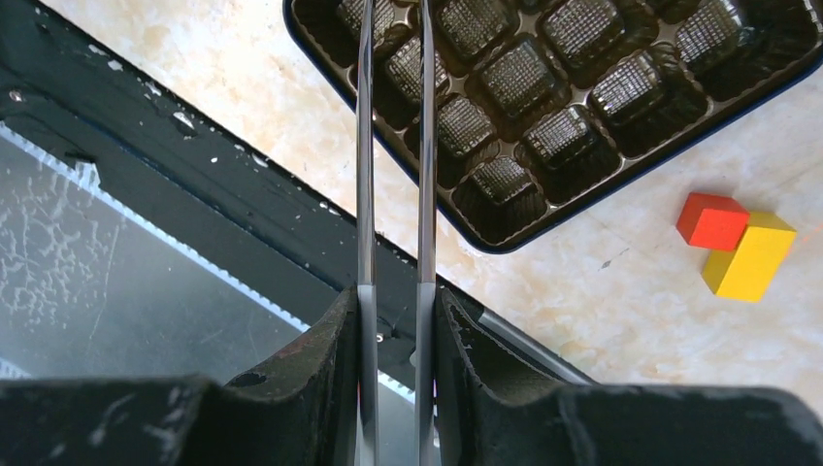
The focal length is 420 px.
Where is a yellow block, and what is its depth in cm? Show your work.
Pixel: (741, 269)
Edges: (723, 297), (772, 214)
Apparent size = √((772 − 723)² + (297 − 214)²) = 96 px
Physical size ≈ 5.6 cm
Distance = focal length × physical size ÷ apparent size = 420 × 5.6 ÷ 96 = 24.5 cm
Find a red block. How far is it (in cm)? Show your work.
Pixel: (712, 220)
Edges: (708, 247), (716, 196)
Apparent size = √((716 − 708)² + (247 − 196)²) = 52 px
Physical size ≈ 3.1 cm
Distance = focal length × physical size ÷ apparent size = 420 × 3.1 ÷ 52 = 25.0 cm
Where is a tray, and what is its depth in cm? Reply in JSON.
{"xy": [587, 84], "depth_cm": 20.2}
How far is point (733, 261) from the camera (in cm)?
24.9
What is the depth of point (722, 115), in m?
0.191
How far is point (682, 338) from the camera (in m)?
0.307
